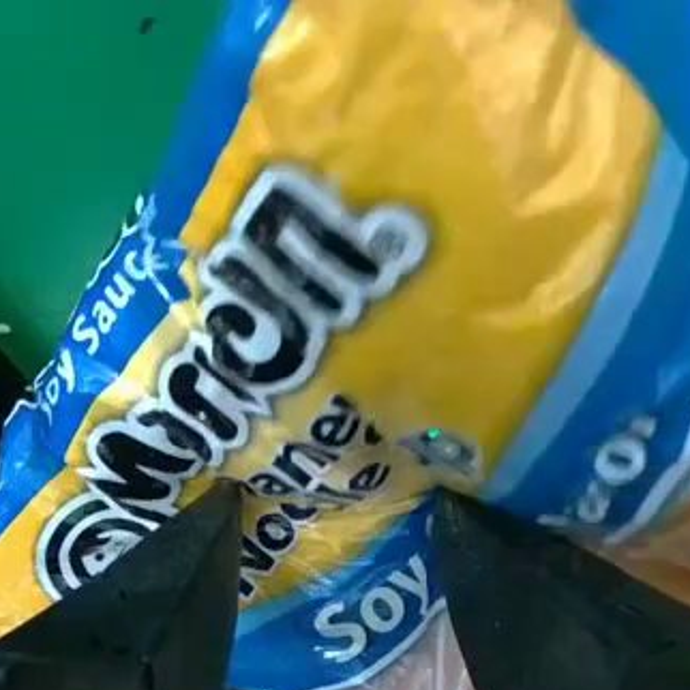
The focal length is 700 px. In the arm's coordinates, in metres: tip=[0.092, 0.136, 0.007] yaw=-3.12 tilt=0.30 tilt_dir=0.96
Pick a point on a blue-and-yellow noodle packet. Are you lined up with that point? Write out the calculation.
Blue-and-yellow noodle packet: at (380, 365)
Where the gripper would land: (342, 513)
Gap right in the image ≈ 0.004 m
Gap up in the image ≈ 0.033 m
Image right, in the arm's axes = (cos(yaw), sin(yaw)) = (cos(-3.12), sin(-3.12)) = (-1.000, -0.022)
Image up, in the arm's axes = (-sin(yaw), cos(yaw)) = (0.022, -1.000)
Move = gap right × image right + gap up × image up = 0.004 × (-1.000, -0.022) + 0.033 × (0.022, -1.000) = (-0.003, -0.033) m
Goal = tip + move = (0.092, 0.136) + (-0.003, -0.033) = (0.089, 0.103) m
Distance to move = √((-0.003)² + (-0.033)²) = 0.033 m
Lined up (within 0.02 m)? 0.033 ≥ 0.02, so no
